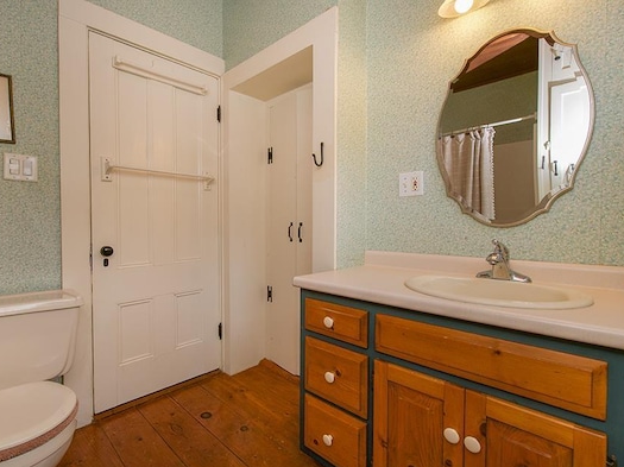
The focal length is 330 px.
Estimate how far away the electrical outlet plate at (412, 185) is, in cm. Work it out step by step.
Edges: (411, 171), (411, 196)
Physical span ≈ 12.2 cm
Span in pixels = 196 − 171 = 25 px
Depth = focal length × physical span ÷ span in pixels = 330 × 12.2 ÷ 25 = 161.0 cm
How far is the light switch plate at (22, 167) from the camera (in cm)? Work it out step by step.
Edges: (3, 167), (37, 167)
Physical span ≈ 15.9 cm
Span in pixels = 37 − 3 = 34 px
Depth = focal length × physical span ÷ span in pixels = 330 × 15.9 ÷ 34 = 154.3 cm
